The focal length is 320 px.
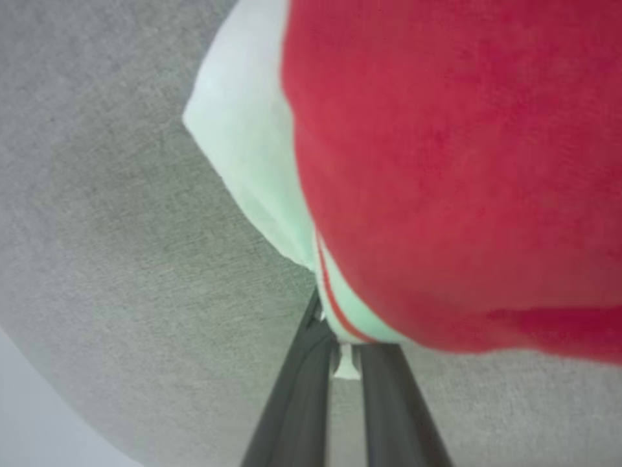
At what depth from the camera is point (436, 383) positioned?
120mm

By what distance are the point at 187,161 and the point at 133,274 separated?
0.211ft

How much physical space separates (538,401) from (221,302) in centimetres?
12.6

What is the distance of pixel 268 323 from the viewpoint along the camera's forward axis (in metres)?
0.13

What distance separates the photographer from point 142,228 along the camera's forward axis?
12.9cm

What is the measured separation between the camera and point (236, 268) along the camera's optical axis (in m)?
0.12

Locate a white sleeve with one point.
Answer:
(247,142)

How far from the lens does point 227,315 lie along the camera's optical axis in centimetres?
13.5

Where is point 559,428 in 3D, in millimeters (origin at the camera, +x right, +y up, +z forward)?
(95, -75, 110)

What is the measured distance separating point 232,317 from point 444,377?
0.09 metres

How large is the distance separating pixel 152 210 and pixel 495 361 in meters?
0.14

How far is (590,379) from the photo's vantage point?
3.75 inches

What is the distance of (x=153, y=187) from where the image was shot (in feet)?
0.39

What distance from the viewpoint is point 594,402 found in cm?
9.9

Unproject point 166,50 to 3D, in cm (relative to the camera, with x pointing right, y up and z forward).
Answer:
(-4.1, 5.2, 9.3)
